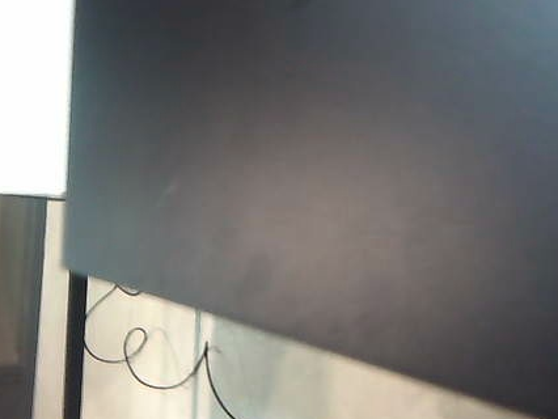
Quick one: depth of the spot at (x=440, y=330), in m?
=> 0.103 m
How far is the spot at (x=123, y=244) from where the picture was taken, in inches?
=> 8.3 in
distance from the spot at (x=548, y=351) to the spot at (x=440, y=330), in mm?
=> 20 mm
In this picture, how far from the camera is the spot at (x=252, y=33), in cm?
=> 15.5 cm
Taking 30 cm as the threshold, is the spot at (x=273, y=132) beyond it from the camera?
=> no
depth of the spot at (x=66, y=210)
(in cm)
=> 26.2 cm
